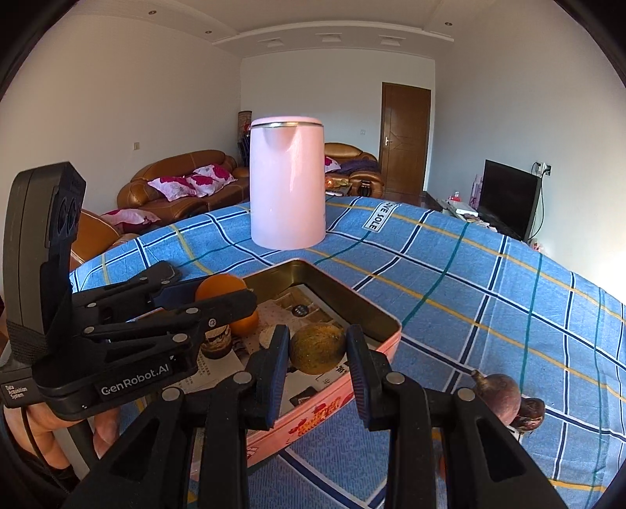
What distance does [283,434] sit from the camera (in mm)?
124

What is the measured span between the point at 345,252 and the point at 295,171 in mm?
150

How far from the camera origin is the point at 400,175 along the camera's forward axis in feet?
12.920

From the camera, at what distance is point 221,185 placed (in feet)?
8.205

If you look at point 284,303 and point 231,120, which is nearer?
point 284,303

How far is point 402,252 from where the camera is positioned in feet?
1.227

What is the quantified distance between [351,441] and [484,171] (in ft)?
7.279

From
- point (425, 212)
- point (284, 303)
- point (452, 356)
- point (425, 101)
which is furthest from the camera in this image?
point (425, 101)

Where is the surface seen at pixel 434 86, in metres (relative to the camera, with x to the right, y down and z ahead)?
(2.101, -3.225, 2.927)

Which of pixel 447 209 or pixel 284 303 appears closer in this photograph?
pixel 284 303

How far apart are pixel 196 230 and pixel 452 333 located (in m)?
0.433

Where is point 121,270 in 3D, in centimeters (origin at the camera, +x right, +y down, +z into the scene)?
(-31.9, 0.2, 30.1)

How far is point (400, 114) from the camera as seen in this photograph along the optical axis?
3.372 m

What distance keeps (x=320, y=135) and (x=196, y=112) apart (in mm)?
3522

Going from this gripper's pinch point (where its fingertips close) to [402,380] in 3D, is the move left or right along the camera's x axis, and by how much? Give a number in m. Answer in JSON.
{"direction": "right", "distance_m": 0.029}

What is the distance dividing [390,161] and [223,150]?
290.1 centimetres

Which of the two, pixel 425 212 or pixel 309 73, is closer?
pixel 425 212

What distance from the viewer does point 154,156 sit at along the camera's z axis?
217.2 cm

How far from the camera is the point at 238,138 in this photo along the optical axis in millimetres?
3708

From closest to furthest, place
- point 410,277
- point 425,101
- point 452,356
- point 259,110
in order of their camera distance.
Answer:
point 452,356
point 410,277
point 425,101
point 259,110

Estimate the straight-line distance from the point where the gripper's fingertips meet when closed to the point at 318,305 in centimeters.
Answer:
13.7

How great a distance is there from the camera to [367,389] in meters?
0.073

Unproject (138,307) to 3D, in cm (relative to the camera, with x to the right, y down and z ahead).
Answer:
(-12.3, 2.6, 13.3)

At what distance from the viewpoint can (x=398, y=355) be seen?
0.688ft

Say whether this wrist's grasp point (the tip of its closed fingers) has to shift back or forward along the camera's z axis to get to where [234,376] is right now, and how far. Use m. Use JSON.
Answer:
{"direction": "back", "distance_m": 0.052}

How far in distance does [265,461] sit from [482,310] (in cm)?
29.9

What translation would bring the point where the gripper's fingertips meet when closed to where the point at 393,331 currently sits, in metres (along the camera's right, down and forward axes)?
(0.064, 0.015, 0.062)
